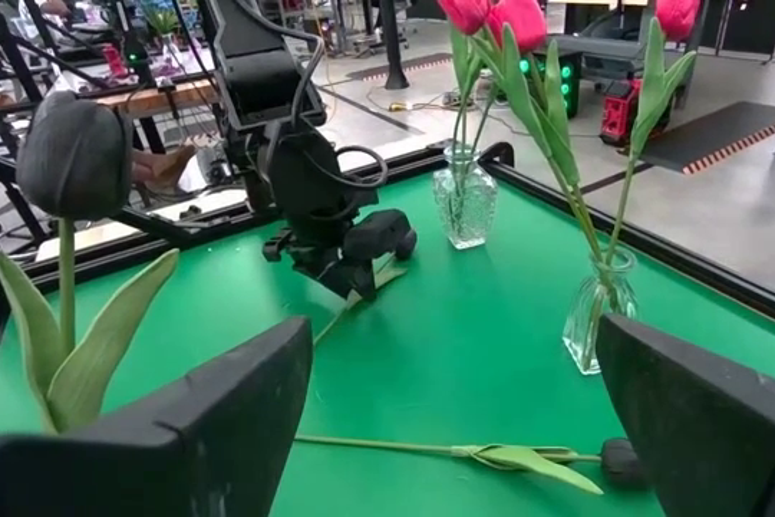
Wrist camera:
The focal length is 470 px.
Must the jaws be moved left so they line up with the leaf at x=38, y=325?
Yes
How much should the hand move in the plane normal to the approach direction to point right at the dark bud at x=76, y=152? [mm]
Left: 130 mm and up: 33 mm
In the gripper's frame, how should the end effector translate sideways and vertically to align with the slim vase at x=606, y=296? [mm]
Right: 156 mm and down: 122 mm
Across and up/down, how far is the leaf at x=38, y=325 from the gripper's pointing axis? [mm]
Left: 159 mm and down: 33 mm
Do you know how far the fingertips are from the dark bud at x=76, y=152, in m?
0.151 m
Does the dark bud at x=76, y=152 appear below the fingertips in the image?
No
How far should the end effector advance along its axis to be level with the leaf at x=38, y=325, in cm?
6.4 cm
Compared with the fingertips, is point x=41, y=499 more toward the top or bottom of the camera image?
Bottom
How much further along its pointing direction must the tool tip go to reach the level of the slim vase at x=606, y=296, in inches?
11.0 in
